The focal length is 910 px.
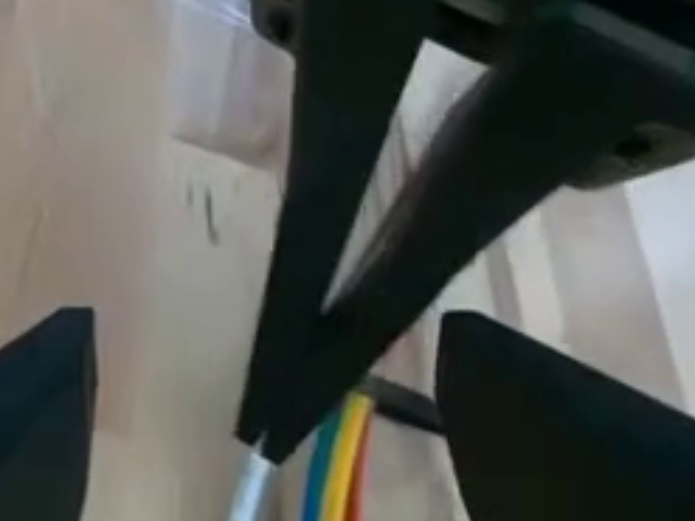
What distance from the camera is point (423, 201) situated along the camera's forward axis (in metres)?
0.140

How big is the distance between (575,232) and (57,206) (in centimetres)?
17.6

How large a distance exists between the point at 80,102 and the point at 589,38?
136mm

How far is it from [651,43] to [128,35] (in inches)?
5.89

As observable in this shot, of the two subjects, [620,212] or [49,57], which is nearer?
[49,57]

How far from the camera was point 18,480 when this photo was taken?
0.067 m

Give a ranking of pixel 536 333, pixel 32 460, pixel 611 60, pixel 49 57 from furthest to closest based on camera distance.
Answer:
1. pixel 536 333
2. pixel 49 57
3. pixel 611 60
4. pixel 32 460

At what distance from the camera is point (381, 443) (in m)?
0.227

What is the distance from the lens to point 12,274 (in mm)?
190

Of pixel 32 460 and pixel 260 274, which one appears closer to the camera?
pixel 32 460

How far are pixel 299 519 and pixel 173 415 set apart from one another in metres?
0.036

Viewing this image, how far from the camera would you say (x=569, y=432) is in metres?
0.076

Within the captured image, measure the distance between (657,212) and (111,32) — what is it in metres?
0.206

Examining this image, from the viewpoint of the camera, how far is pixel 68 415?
8.4 centimetres

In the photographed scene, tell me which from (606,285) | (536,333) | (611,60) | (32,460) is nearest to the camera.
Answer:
(32,460)

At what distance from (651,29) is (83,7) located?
154mm

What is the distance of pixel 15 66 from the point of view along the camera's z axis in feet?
0.707

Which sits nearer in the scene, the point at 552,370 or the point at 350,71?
the point at 552,370

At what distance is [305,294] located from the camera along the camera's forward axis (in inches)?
5.58

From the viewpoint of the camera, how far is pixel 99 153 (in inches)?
8.59

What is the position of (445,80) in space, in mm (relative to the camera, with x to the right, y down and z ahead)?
(32, -61, 313)

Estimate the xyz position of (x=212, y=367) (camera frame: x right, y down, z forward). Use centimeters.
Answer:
(-3.1, 2.4, 20.9)

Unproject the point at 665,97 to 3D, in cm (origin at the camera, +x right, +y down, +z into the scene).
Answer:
(4.2, -2.2, 13.1)
